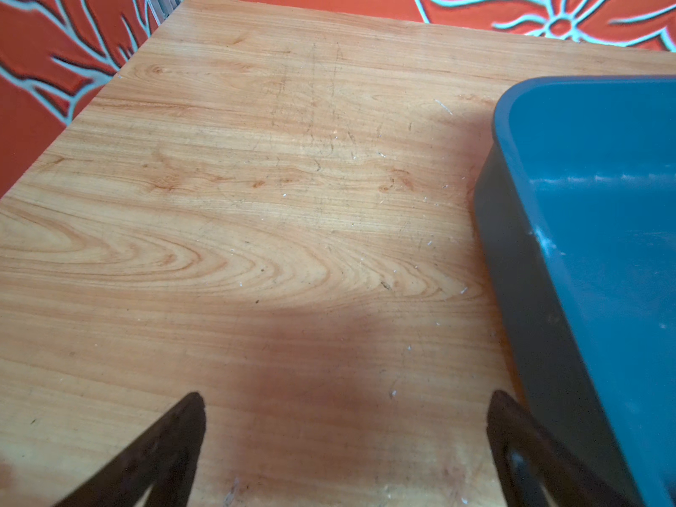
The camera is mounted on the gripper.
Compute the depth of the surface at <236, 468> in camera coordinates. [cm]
13.8
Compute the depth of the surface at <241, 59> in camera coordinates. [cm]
29.7
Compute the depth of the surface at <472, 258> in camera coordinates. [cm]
18.8
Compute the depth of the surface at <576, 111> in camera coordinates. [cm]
17.3
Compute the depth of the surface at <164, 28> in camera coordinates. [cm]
32.6
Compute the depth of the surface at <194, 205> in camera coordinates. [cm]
20.9
